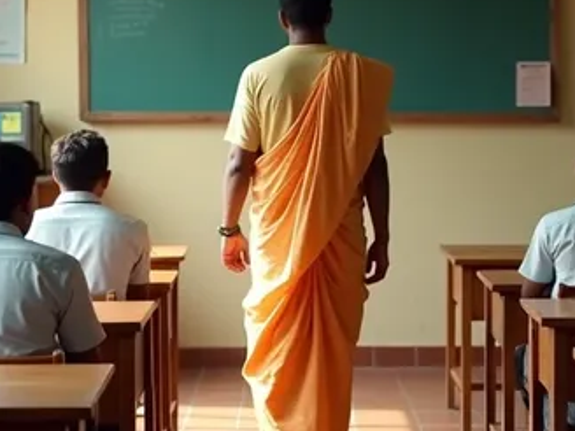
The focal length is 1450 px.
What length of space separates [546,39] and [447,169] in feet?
2.52

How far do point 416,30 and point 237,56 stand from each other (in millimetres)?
850

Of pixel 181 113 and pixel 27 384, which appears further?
pixel 181 113

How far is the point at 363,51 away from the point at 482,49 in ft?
1.84

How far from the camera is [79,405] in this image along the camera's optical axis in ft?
8.39

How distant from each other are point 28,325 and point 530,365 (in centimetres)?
147

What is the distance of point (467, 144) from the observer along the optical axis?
22.6 ft

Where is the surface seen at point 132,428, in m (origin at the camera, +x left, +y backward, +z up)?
(0.39, -3.62, -0.53)

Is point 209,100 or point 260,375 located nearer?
point 260,375

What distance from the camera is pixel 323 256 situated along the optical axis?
15.5 ft

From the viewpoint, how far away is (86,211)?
14.4 feet

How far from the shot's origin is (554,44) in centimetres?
682

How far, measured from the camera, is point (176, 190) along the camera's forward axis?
6.91 metres

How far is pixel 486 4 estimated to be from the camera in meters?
6.78

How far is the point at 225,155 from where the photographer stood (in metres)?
6.90

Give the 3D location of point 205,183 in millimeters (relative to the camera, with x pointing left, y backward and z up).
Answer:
(388, -6896, 155)

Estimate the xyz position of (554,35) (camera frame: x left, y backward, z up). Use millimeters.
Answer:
(-1264, -6811, 849)

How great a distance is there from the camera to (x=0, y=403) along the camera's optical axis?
2581 mm

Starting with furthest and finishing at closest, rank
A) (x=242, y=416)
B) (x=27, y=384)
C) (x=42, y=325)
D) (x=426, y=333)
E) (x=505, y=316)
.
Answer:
1. (x=426, y=333)
2. (x=242, y=416)
3. (x=505, y=316)
4. (x=42, y=325)
5. (x=27, y=384)

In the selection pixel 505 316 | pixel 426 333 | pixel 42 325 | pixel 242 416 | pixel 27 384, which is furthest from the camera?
pixel 426 333

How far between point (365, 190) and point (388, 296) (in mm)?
2238

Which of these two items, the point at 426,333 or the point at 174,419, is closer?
the point at 174,419

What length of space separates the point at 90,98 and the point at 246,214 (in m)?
0.92
